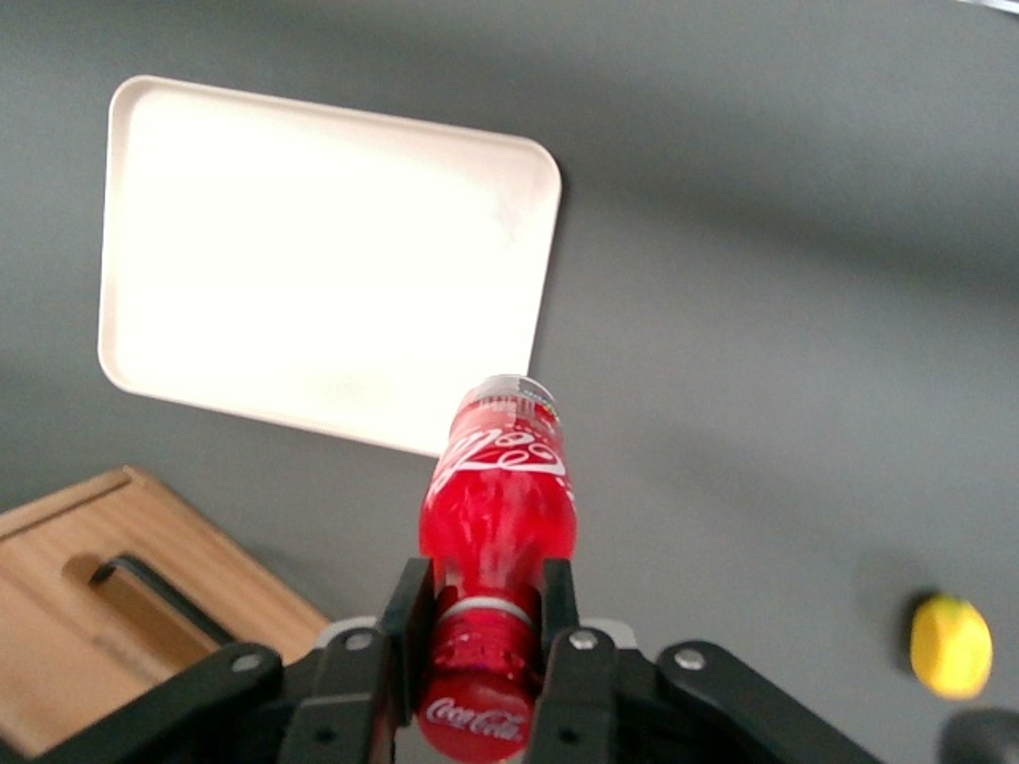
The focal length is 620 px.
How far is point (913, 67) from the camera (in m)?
0.457
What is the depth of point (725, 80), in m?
0.467
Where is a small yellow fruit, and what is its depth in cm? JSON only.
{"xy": [951, 647], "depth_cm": 49.0}
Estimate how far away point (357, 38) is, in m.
0.480
